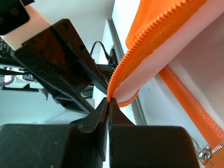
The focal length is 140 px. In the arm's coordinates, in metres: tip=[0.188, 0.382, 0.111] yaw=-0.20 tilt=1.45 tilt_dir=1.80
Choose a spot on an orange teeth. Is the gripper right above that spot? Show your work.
Orange teeth: at (109, 100)
Going straight down, the gripper lands at: (183, 103)
Gap right in the image ≈ 0.018 m (measured parallel to the ground, though from here the point appears left of the landing spot)
Gap up in the image ≈ -0.003 m
Image right, in the arm's axes = (cos(yaw), sin(yaw)) = (cos(-0.20), sin(-0.20)) = (0.980, -0.199)
Image up, in the arm's axes = (-sin(yaw), cos(yaw)) = (0.199, 0.980)
Move = gap right * image right + gap up * image up = 0.018 * (0.980, -0.199) + (-0.003) * (0.199, 0.980) = (0.017, -0.007) m
Goal = tip + move = (0.188, 0.382) + (0.017, -0.007) = (0.205, 0.375) m
Length of the move = sqrt(0.017^2 + (-0.007)^2) = 0.018 m
Lined up (within 0.02 m)? 0.018 < 0.02, so yes
